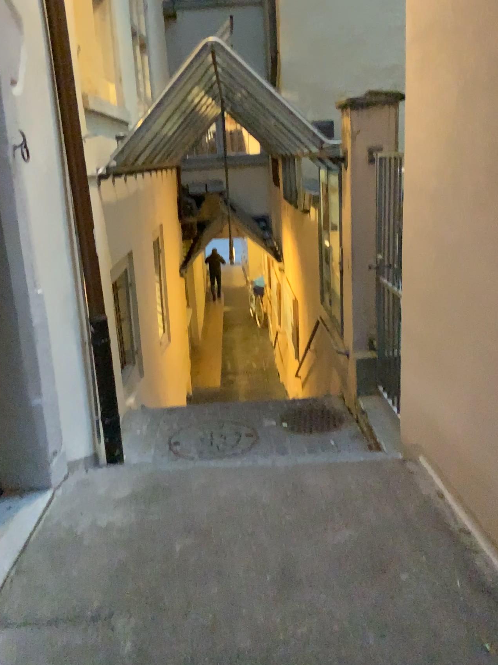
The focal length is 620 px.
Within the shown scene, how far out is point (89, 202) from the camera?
11.7ft

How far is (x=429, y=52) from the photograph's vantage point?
247cm

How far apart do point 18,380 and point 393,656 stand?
181 centimetres

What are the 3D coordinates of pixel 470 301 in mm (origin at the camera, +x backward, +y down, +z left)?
(-2222, -110, -790)

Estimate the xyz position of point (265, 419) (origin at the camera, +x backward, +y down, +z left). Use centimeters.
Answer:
(-480, 67, -12)

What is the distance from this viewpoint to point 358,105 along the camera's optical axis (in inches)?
164

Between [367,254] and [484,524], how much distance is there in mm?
2495

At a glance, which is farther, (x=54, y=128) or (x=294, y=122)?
(x=294, y=122)

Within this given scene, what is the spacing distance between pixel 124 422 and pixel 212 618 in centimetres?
293

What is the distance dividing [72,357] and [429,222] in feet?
6.85

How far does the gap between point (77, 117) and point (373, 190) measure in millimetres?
2002

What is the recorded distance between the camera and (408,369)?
9.99 ft

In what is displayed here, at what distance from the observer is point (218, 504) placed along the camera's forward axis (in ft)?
8.65

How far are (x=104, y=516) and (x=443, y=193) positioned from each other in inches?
74.8

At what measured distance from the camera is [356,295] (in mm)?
4627

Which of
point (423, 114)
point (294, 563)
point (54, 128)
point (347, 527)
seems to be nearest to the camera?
point (294, 563)

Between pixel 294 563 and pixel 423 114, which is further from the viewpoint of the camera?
pixel 423 114

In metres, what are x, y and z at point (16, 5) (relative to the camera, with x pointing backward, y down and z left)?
(-2.60, -1.39, 0.99)

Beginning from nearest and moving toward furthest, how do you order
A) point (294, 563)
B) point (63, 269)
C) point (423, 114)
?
1. point (294, 563)
2. point (423, 114)
3. point (63, 269)

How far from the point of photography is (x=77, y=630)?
6.23 ft

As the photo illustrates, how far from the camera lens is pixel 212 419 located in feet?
16.0

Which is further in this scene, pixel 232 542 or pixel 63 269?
pixel 63 269

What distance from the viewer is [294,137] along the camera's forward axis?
15.4 ft
